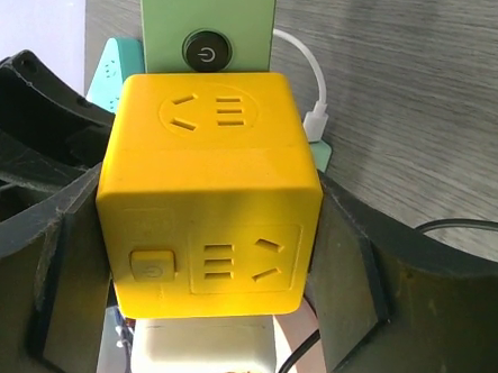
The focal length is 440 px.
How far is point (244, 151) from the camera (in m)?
0.12
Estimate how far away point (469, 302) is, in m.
0.08
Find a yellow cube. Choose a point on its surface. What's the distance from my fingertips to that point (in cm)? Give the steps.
Where the fingertips would meet: at (213, 175), depth ≈ 14.9 cm
Yellow cube: at (211, 194), depth ≈ 11.0 cm
Forward = object depth − fingertip depth = 11.0 − 14.9 = -3.9 cm
Right of the fingertips ≈ 0.0 cm
Down from the fingertips ≈ 0.0 cm
Total distance = √(forward² + right² + down²) = √((-3.9)² + 0.0² + 0.0²) = 3.9 cm
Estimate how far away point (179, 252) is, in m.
0.12
